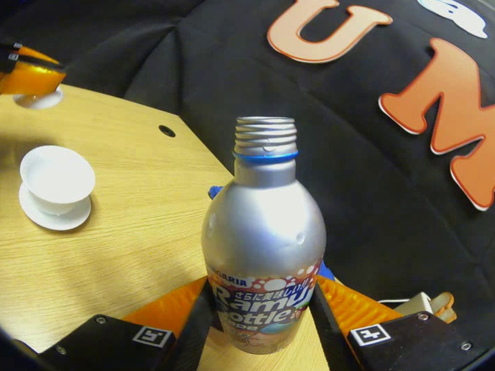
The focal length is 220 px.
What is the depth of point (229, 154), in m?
0.553
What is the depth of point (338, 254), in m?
0.435
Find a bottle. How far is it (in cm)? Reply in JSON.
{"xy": [265, 236], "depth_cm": 8.2}
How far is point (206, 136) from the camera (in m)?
0.583
